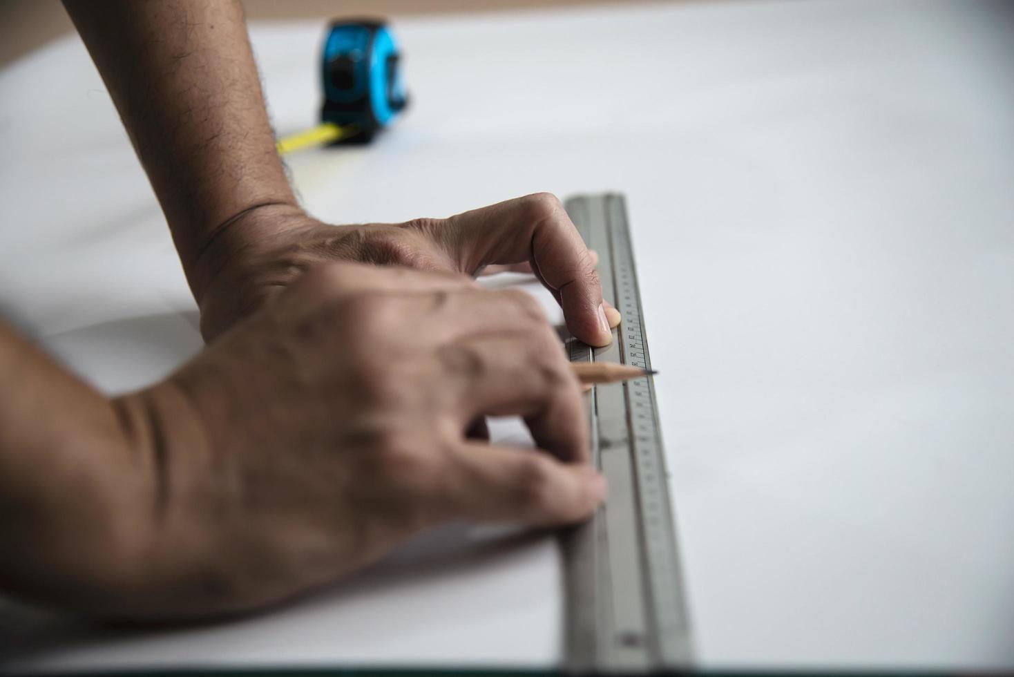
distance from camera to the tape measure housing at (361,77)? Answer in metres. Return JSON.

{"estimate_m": 0.727}

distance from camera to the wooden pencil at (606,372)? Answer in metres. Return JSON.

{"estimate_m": 0.453}

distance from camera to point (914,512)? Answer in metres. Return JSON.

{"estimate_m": 0.419}

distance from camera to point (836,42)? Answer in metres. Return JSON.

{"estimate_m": 0.854}

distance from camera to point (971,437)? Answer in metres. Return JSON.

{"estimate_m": 0.452}

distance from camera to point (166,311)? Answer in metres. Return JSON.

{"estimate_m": 0.546}

